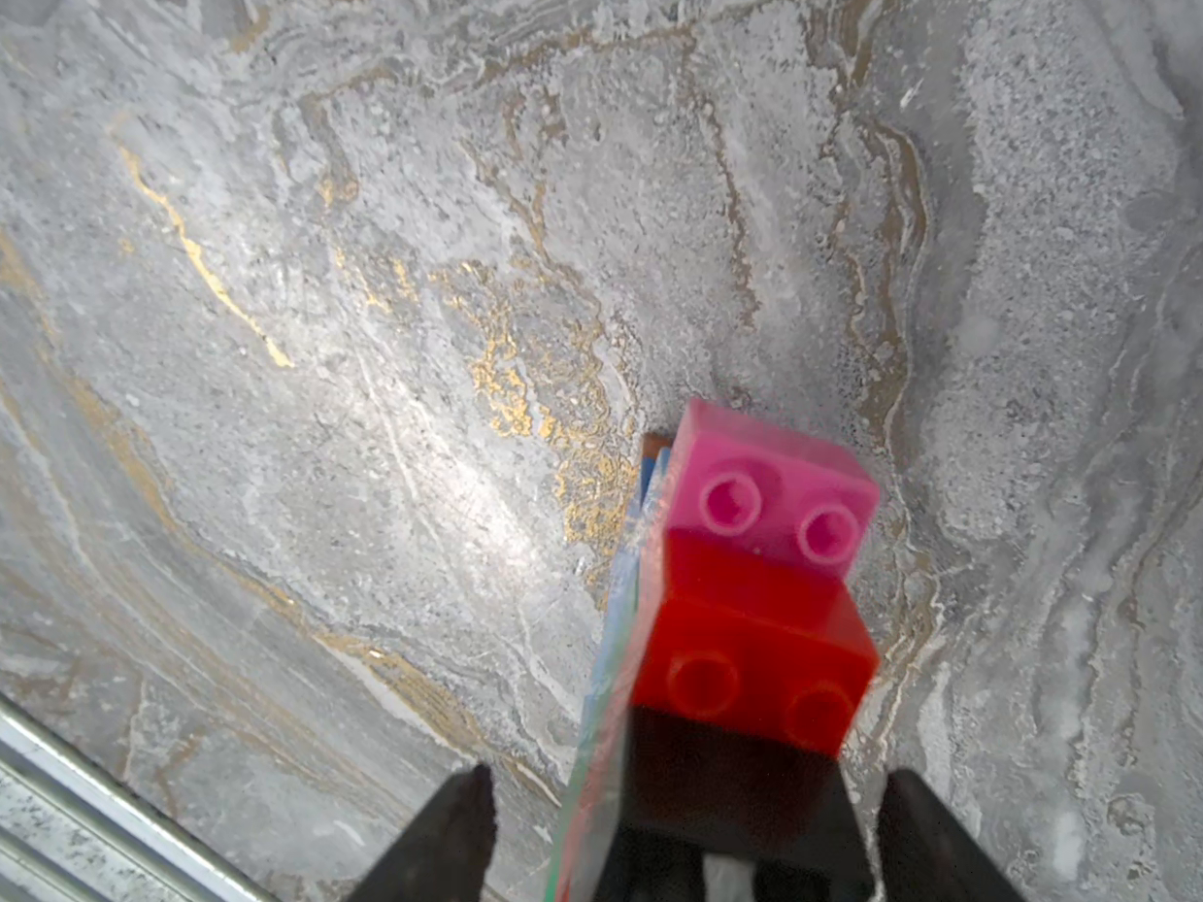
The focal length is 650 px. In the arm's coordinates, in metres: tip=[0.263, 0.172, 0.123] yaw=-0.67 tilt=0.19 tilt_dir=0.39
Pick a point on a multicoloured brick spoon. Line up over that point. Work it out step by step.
Multicoloured brick spoon: at (755, 637)
Going straight down, the gripper lands at: (693, 813)
Gap right in the picture ≈ 0.010 m
Gap up in the picture ≈ 0.019 m
Picture right, in the arm's axes = (cos(yaw), sin(yaw)) = (cos(-0.67), sin(-0.67)) = (0.784, -0.621)
Picture up, in the arm's axes = (-sin(yaw), cos(yaw)) = (0.621, 0.784)
Move = gap right × picture right + gap up × picture up = 0.010 × (0.784, -0.621) + 0.019 × (0.621, 0.784) = (0.020, 0.009) m
Target = tip + move = (0.263, 0.172) + (0.020, 0.009) = (0.283, 0.181) m
Distance to move = √(0.020² + 0.009²) = 0.022 m
Lined up to begin with (within 0.02 m)? 0.022 ≥ 0.02, so no
